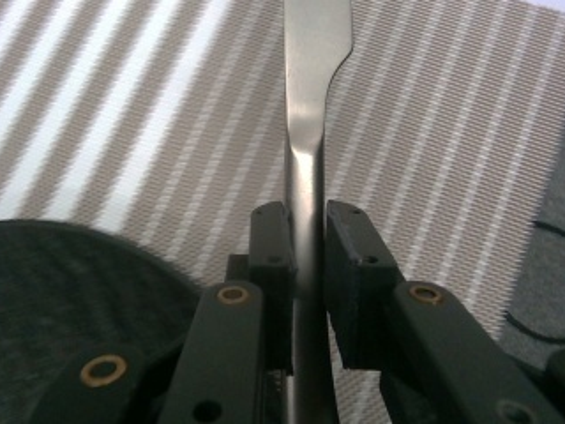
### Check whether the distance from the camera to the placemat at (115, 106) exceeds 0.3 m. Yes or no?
no

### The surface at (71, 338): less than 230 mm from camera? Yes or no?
yes

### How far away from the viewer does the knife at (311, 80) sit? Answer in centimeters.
10.0 cm from the camera.

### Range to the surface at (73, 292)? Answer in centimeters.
13.5 cm, roughly.

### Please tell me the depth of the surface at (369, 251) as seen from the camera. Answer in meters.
Looks like 0.080 m.

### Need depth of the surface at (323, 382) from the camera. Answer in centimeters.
8.9 cm from the camera.

